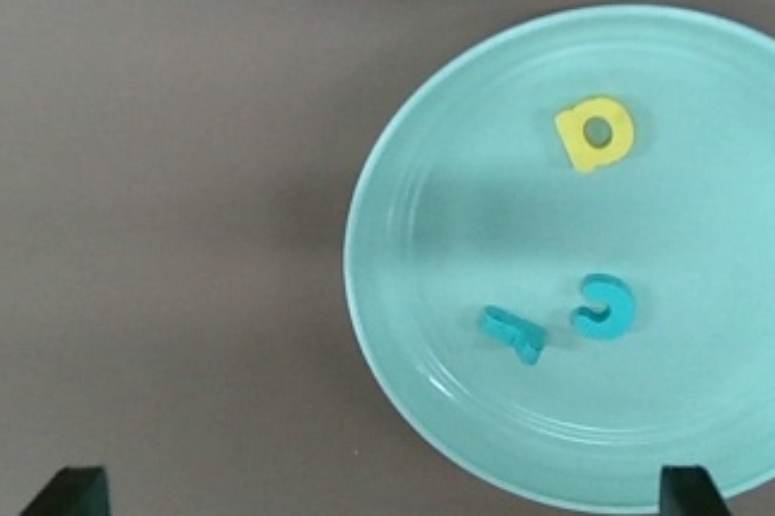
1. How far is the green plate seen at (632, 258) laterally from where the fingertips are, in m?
Right by 0.079 m
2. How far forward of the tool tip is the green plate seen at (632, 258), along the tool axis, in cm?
Around 18.5 cm
